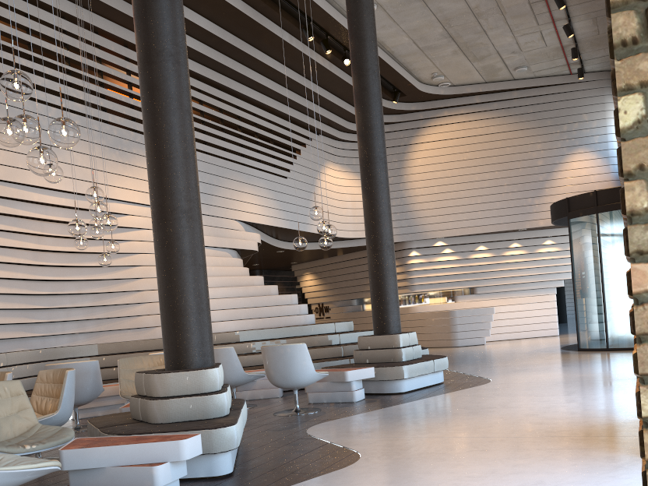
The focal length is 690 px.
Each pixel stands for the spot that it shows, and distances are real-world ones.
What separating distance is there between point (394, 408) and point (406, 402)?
49 cm

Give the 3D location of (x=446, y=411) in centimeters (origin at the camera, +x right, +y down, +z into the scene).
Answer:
(118, 161, 644)

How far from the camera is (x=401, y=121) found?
1720 cm

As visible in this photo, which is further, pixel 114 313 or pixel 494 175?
pixel 494 175

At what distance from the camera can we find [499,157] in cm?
1672

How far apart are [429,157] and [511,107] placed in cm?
221

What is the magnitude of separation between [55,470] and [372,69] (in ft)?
23.5

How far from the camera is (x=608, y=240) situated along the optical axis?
38.6 feet

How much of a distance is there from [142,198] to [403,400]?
5046 mm

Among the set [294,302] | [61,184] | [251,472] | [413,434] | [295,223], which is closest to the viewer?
[251,472]

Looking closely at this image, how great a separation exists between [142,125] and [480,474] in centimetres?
811

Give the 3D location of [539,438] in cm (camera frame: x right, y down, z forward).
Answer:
(156, 140, 481)

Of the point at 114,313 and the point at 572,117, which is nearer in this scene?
the point at 114,313

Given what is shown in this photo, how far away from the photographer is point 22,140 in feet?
13.1

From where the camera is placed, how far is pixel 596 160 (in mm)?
16249

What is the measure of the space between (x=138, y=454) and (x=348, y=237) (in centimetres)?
1320

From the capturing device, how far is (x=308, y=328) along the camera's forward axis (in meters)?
10.8

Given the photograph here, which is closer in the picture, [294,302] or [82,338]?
[82,338]

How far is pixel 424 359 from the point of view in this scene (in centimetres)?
880

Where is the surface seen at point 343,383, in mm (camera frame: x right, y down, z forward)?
(223, 1634, 7876)

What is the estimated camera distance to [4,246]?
8.27 metres

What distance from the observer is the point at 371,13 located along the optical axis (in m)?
9.50

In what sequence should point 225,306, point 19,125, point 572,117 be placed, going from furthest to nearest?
1. point 572,117
2. point 225,306
3. point 19,125
